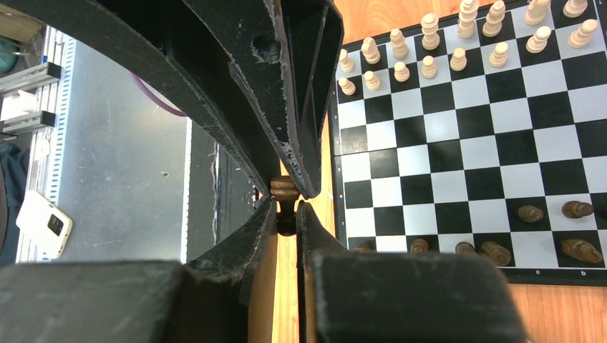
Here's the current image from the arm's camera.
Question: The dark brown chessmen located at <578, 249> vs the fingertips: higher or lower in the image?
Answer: In the image, the dark brown chessmen located at <578, 249> appears lower than the fingertips.

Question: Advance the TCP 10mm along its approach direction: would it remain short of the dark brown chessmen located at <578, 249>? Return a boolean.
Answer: True

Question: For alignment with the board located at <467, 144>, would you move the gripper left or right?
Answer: Right, as far as I can tell.

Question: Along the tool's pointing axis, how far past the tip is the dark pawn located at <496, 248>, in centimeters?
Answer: 3.0cm along the approach axis.

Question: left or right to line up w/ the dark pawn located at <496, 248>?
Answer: Right, I think.

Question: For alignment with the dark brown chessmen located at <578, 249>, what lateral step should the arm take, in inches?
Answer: About 8.9in to the right, I think.

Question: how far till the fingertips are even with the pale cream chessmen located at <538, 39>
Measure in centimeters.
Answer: Roughly 19.1cm ahead of the tips.

